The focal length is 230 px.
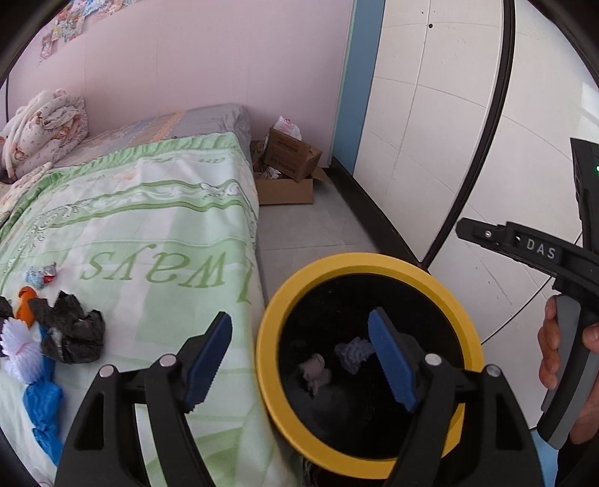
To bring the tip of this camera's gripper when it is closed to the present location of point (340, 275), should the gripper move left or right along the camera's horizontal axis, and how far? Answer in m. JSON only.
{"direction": "right", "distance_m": 0.053}

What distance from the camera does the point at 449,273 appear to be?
26.90 inches

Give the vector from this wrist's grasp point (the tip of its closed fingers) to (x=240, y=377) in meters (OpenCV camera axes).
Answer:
(-0.050, 0.070, 0.042)

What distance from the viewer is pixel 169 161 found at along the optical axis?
461 millimetres

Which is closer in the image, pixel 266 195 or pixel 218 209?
pixel 218 209

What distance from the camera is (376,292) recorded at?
1.049ft

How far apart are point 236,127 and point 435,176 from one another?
75.5cm

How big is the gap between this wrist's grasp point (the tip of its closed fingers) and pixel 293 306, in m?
0.12

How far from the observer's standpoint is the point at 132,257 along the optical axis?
0.24 metres

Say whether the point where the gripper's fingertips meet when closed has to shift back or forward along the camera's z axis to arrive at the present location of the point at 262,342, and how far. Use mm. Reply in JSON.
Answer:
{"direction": "forward", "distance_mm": 69}

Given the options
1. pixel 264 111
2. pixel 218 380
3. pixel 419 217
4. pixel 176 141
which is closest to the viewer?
pixel 218 380

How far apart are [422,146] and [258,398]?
91.5 centimetres

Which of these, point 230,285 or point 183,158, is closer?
point 230,285

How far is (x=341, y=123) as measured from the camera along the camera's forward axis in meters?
1.33

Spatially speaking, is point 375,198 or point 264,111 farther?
point 264,111

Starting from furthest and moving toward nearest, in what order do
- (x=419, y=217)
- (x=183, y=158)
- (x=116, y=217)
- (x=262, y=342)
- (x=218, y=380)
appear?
(x=419, y=217), (x=183, y=158), (x=116, y=217), (x=262, y=342), (x=218, y=380)

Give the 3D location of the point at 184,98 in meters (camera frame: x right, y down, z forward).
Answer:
(-0.731, -0.993, 1.074)

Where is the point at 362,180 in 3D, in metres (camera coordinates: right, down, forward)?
(0.353, -0.420, 1.211)

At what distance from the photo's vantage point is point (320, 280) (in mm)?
280

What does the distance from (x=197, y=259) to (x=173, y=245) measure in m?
0.04

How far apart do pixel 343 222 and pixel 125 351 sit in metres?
1.25

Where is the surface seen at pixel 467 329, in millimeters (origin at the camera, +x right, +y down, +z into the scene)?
(220, 98, 233)

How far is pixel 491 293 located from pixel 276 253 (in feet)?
2.91

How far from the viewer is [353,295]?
1.057ft

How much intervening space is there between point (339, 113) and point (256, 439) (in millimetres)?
1663

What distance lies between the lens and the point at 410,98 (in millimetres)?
697

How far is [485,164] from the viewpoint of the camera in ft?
1.53
